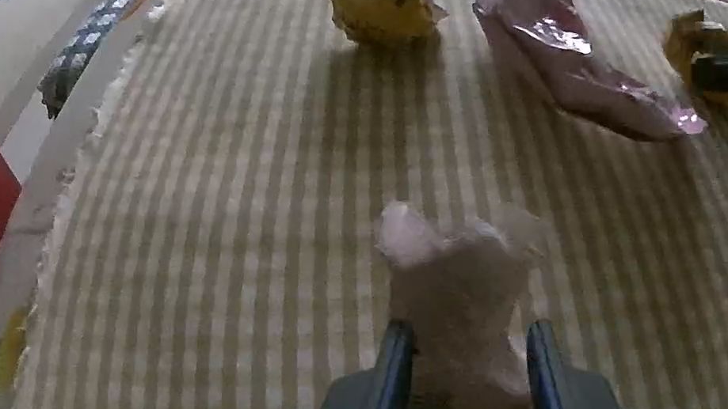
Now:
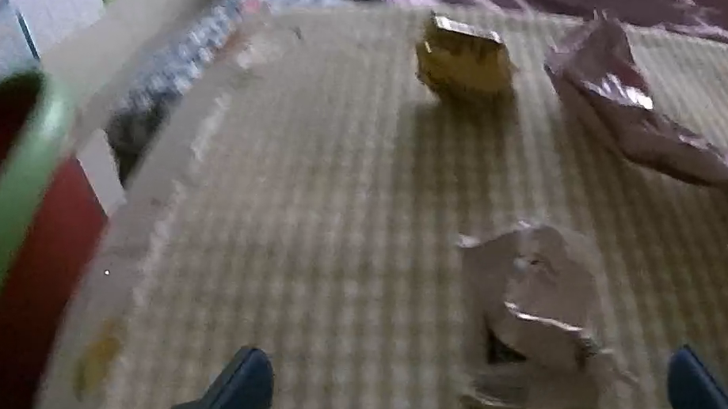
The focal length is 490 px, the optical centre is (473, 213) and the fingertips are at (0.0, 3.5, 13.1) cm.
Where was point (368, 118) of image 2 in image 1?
[280, 68]
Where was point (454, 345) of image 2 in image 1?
[365, 324]
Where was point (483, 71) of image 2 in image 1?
[403, 13]
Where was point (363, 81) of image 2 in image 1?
[277, 28]
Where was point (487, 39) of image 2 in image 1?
out of view
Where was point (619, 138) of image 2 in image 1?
[553, 87]
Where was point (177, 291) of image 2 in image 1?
[79, 272]
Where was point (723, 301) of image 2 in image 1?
[668, 272]
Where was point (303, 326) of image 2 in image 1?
[203, 307]
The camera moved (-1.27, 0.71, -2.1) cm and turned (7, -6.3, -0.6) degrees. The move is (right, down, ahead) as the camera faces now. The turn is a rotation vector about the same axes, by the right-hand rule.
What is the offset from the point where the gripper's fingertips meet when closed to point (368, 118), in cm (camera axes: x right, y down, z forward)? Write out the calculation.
In image 1: (280, 68)
Lens distortion: too large to triangulate
Depth ≈ 25.2 cm
Right of the camera ≈ -5.5 cm
Down from the camera ≈ -5.0 cm
Offset = (right, down, depth) − fingertips = (-5.5, -5.0, 25.2) − (0.0, 3.5, 13.1) = (-5.5, -8.5, 12.1) cm
If I closed now, would that point be between the fingertips? no
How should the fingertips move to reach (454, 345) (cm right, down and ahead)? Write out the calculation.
In image 1: (365, 324)
Lens distortion: small
Without the rotation = (365, 324) rotated by (-7, 6.3, 0.6) degrees = (416, 386)
Shift in y = 386 − 345 = 41 px
Pixels from centre = 386 − 213 = 173 px
Depth = (focal length × move down − pixels from centre × move ahead) ÷ shift = (490 × 0.71 − 173 × (-2.1)) ÷ 41 = (347.9 − (-363.3)) ÷ 41 = 711.2 ÷ 41 = 17.3 cm
Right of the camera = (x − centre x) × depth ÷ focal length = (454 − 473) × 17.3 ÷ 490 = -0.7 cm
Down from the camera = (y − centre y) × depth ÷ focal length = (345 − 213) × 17.3 ÷ 490 = 4.7 cm
Offset = (right, down, depth) − fingertips = (-0.7, 4.7, 17.3) − (0.0, 3.5, 13.1) = (-0.7, 1.2, 4.2) cm
If I closed now, would that point be between the fingertips? no
